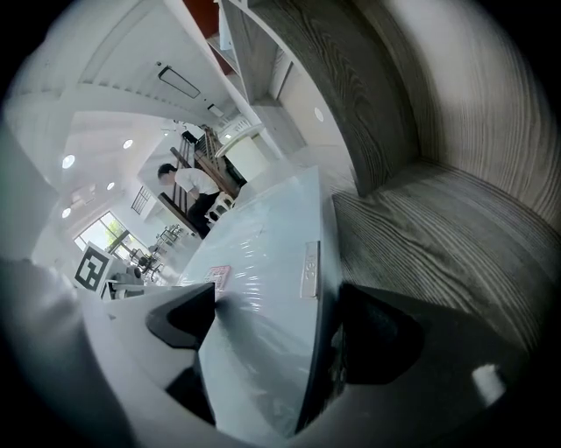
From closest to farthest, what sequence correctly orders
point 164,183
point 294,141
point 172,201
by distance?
point 294,141 < point 164,183 < point 172,201

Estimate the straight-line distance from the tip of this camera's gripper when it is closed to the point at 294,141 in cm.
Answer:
71.0

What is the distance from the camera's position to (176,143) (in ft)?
12.492

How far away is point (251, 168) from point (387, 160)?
3.879ft

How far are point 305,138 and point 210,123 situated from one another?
5062 millimetres

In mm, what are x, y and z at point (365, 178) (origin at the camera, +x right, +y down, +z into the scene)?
(114, -61, 156)

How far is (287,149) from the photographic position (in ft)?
2.107

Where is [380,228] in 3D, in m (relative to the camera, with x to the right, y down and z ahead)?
(0.118, 0.007, 0.134)

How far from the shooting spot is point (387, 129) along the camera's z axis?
0.398ft

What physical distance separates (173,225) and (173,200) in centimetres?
375.5

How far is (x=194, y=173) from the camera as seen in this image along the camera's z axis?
4.711ft

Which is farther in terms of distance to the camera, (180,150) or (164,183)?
(180,150)

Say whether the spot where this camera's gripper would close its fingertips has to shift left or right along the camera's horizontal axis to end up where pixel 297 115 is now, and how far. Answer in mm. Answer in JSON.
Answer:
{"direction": "right", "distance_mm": 81}

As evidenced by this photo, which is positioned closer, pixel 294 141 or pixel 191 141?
pixel 294 141

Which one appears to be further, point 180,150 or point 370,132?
point 180,150

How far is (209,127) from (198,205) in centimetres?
415.3

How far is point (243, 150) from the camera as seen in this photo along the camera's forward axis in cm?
104.2

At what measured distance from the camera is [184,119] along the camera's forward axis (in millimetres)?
2330

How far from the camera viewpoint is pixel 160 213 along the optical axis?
5.329m

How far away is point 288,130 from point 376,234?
671mm

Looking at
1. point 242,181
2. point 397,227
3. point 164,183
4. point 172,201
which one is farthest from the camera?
point 242,181

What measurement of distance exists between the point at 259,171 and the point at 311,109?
908 mm

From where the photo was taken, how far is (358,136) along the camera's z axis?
124 millimetres

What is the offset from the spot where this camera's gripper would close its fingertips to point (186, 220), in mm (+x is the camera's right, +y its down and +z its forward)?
(-2302, -125, 2750)

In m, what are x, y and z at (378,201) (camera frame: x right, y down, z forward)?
(0.135, -0.030, 0.158)

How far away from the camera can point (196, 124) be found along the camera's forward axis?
2.959 metres
